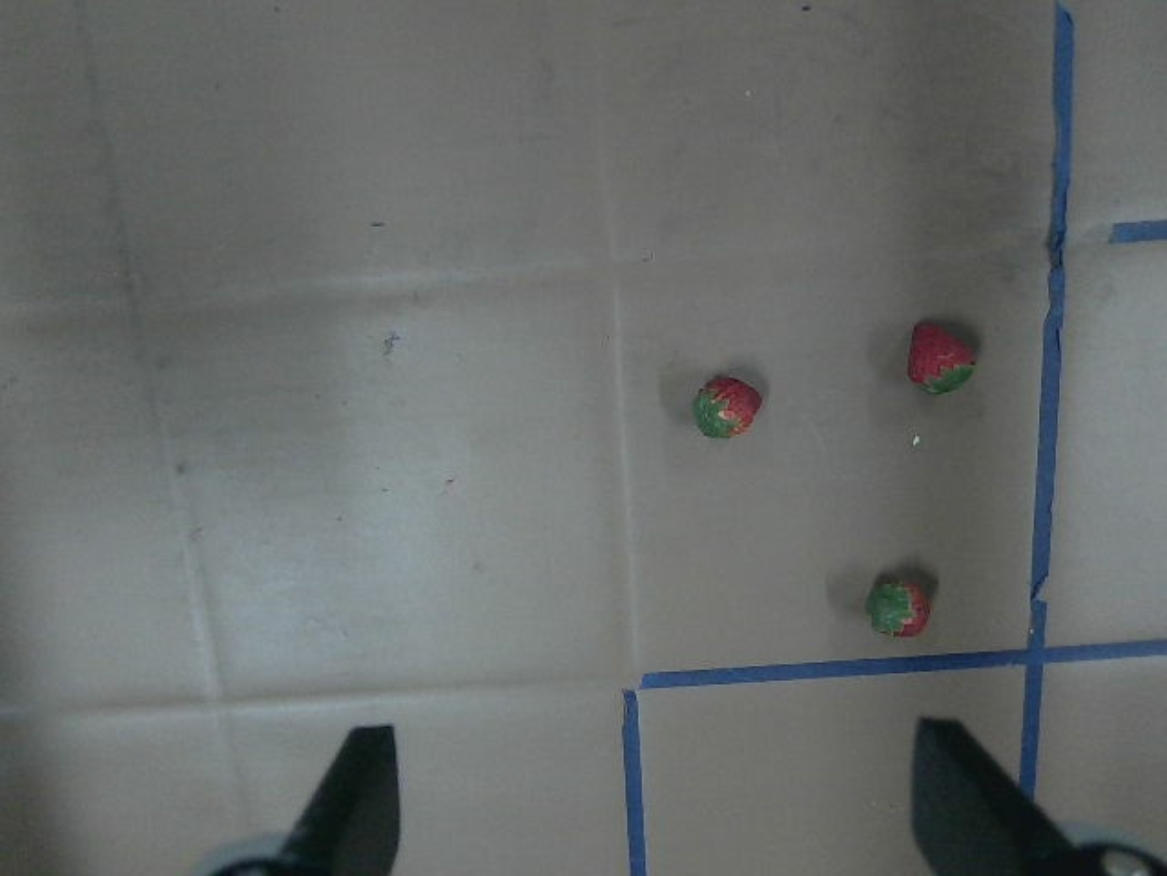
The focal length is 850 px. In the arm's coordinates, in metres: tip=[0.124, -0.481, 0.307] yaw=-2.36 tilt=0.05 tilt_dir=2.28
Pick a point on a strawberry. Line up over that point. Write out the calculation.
Strawberry: pixel (941, 360)
Where the gripper would land: (615, 456)
Offset right in the image ≈ 0.163 m
Offset up in the image ≈ 0.051 m
Image right, in the arm's axes = (cos(yaw), sin(yaw)) = (cos(-2.36), sin(-2.36)) = (-0.710, -0.704)
Image up, in the arm's axes = (-sin(yaw), cos(yaw)) = (0.704, -0.710)
Move = offset right × image right + offset up × image up = 0.163 × (-0.710, -0.704) + 0.051 × (0.704, -0.710) = (-0.080, -0.151) m
Target = tip + move = (0.124, -0.481) + (-0.080, -0.151) = (0.044, -0.632) m
Distance to move = √((-0.080)² + (-0.151)²) = 0.171 m
Lined up already (within 0.02 m)? 0.171 ≥ 0.02, so no
